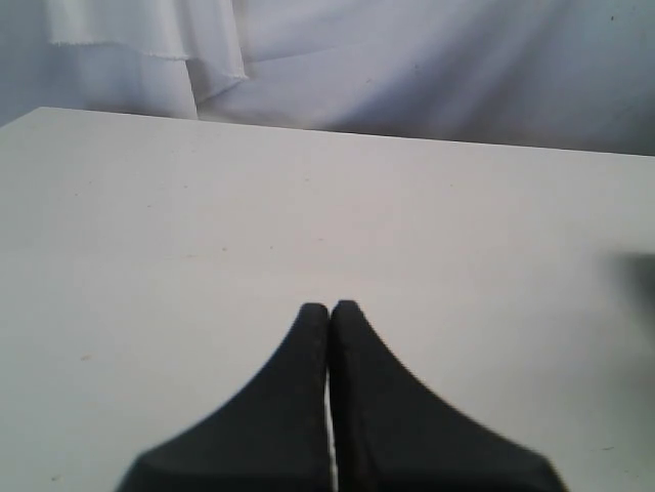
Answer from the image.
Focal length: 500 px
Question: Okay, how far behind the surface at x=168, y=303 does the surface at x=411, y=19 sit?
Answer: 0.378 metres

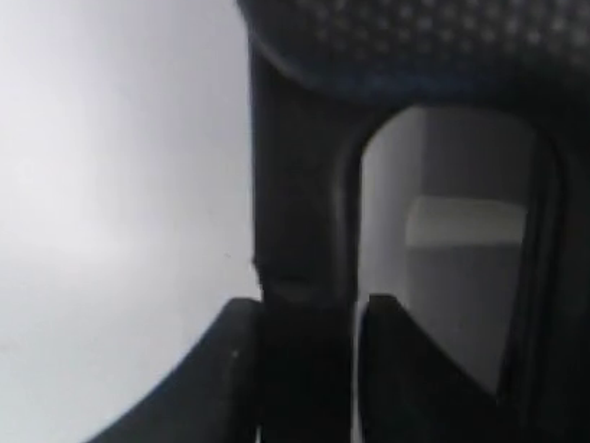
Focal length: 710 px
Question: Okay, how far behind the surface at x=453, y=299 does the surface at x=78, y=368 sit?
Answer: 0.023 metres

